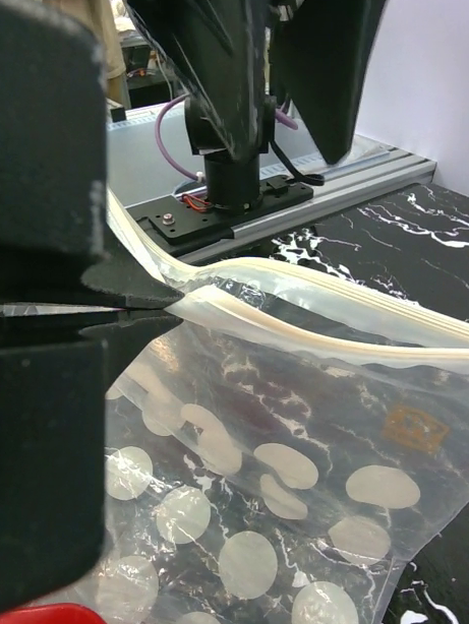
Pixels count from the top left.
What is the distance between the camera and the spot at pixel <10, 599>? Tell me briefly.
2.9 cm.

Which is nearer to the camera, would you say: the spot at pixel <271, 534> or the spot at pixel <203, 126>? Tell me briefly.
Going with the spot at pixel <271, 534>.

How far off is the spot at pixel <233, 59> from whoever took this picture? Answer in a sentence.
The depth is 14.4 cm.

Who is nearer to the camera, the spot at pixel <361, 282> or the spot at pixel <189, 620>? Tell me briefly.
Closer: the spot at pixel <189, 620>

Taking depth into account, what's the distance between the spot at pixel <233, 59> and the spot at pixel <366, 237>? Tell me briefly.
Roughly 31.7 cm in a straight line.

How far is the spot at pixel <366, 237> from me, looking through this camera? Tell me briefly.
About 42.8 cm.

